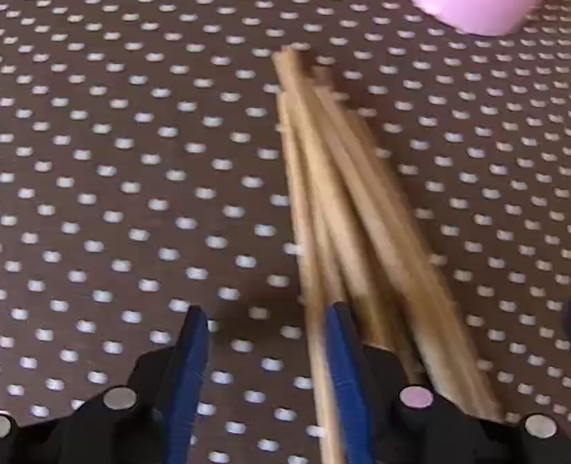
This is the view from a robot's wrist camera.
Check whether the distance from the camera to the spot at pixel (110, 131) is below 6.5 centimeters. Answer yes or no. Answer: No.
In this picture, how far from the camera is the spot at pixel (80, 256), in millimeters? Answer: 126
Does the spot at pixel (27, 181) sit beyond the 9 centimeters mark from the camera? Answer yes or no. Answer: Yes.
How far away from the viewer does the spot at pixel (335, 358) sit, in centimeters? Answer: 10.4
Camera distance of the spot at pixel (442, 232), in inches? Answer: 5.6
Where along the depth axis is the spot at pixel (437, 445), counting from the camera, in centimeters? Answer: 6.5
